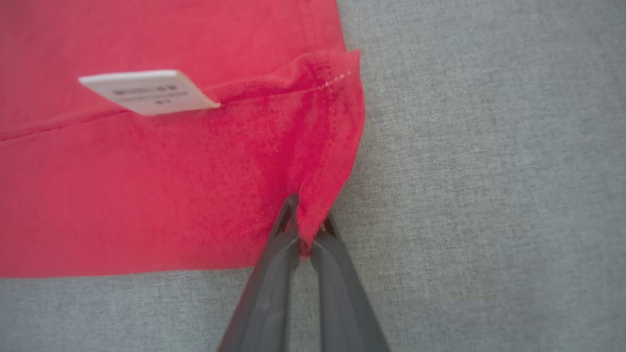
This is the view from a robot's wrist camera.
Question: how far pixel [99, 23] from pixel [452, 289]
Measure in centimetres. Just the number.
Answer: 21.7

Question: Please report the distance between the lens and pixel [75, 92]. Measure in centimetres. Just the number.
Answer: 11.9

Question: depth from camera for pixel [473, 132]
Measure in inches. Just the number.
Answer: 3.9

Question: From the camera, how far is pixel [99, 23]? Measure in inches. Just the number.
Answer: 4.8

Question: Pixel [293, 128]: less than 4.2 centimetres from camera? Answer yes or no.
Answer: No

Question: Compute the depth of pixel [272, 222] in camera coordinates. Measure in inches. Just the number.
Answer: 4.1

